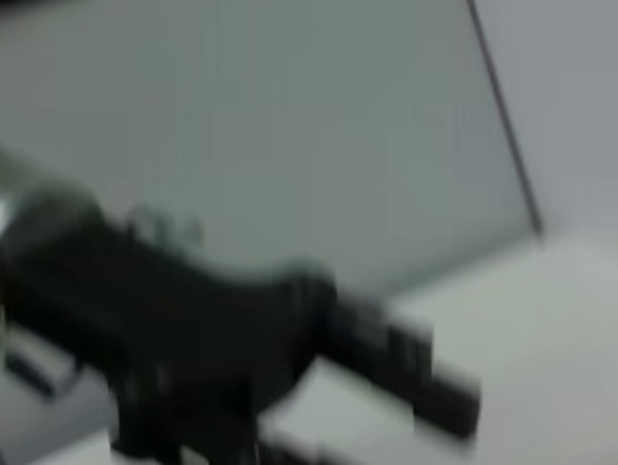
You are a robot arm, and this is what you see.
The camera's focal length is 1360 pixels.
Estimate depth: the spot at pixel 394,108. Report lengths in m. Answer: 0.890 metres
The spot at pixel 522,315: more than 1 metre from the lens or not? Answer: No
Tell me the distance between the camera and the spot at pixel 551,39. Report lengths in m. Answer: 0.840 metres
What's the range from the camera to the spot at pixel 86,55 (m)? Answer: 0.806 metres
